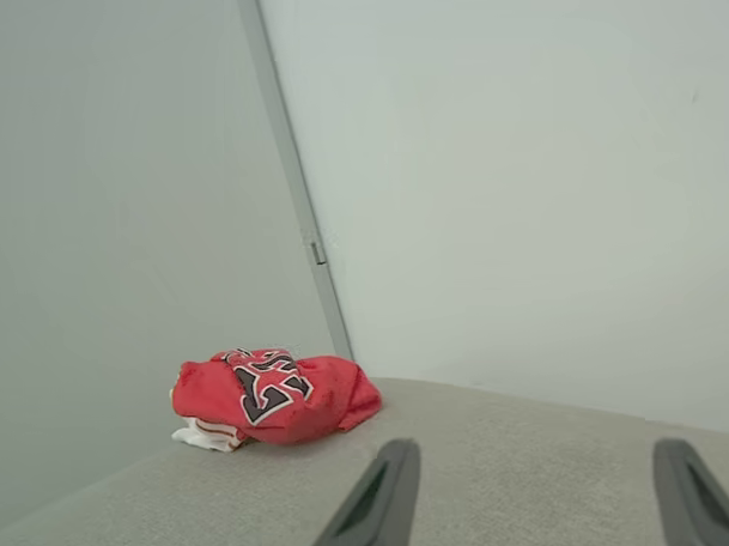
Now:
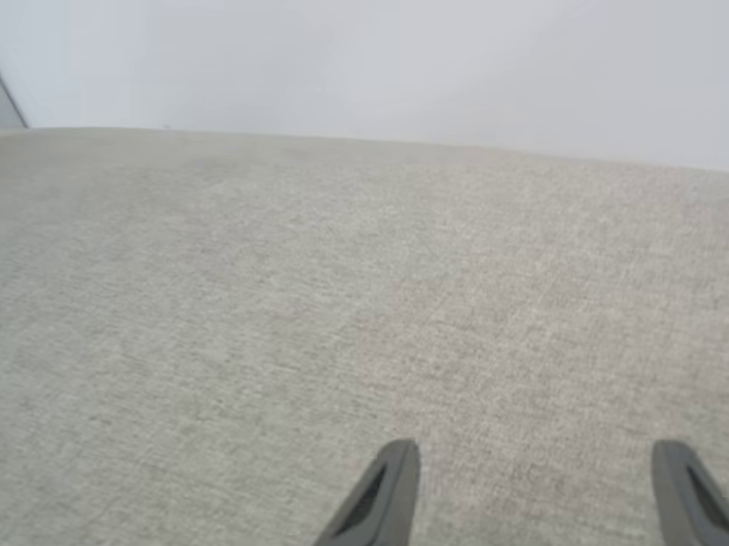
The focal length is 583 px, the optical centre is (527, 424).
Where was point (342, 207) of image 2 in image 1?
hidden
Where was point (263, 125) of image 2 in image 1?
[545, 372]
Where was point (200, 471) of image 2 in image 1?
out of view
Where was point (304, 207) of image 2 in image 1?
hidden
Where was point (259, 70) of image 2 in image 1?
[551, 335]
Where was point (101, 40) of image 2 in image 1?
[430, 303]
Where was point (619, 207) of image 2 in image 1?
out of view
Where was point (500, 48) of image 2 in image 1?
out of view
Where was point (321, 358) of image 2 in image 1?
out of view
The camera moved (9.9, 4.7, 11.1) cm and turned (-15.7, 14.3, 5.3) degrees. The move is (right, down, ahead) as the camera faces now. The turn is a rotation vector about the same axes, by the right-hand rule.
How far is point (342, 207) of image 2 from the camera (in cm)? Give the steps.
In image 1: hidden, so can't triangulate
Depth ≈ 25.0 cm
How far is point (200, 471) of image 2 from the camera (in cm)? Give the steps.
In image 1: out of view, so can't triangulate
Depth ≈ 13.6 cm
